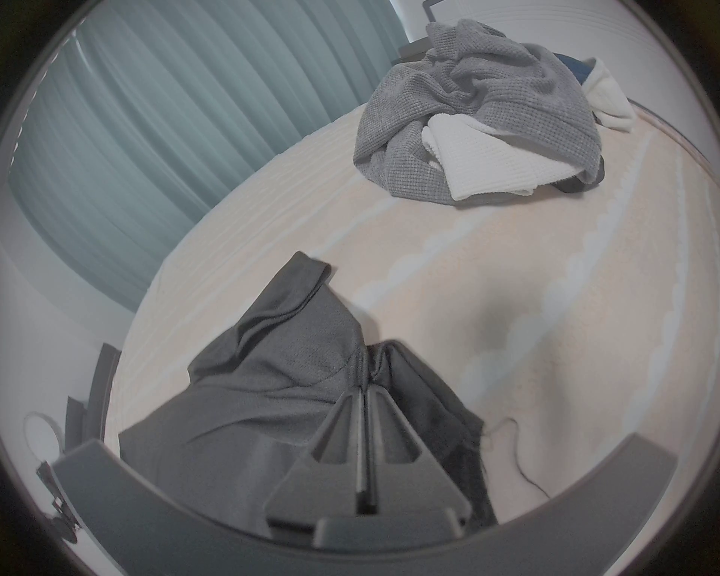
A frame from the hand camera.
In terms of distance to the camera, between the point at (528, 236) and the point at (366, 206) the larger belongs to the point at (366, 206).
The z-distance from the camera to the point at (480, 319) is 3 inches.
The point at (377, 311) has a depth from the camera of 5 inches.
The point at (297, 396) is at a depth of 4 inches.
